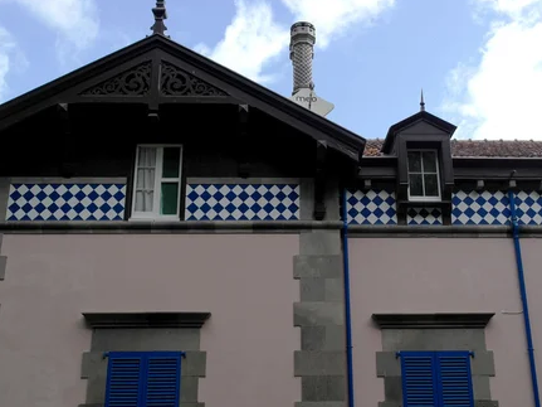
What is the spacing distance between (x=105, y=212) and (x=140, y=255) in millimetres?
920

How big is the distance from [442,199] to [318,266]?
7.60ft

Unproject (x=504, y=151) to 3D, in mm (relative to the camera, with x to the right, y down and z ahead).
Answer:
(4218, -931, 12805)

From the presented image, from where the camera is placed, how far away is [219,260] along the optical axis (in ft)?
34.7

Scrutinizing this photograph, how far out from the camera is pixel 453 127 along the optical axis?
11416 mm

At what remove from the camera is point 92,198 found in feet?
36.2

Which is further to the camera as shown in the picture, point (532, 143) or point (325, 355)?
point (532, 143)

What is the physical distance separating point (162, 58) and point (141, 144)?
1.39 meters

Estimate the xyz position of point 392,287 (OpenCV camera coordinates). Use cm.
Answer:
(183, 126, 1068)

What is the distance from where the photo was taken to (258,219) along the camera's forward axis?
10821 millimetres

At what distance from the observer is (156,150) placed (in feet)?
37.2

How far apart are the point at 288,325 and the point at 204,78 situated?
3851mm

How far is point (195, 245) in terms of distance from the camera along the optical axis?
1065cm

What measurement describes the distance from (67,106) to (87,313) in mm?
3036

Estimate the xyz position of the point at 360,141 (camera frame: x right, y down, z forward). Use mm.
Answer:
(1328, -916, 10646)

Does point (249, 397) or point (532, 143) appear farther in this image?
point (532, 143)

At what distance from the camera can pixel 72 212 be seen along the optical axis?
10942 mm

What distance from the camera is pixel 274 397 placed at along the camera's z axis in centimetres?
981

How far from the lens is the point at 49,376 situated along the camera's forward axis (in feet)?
32.7

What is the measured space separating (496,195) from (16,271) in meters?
7.38
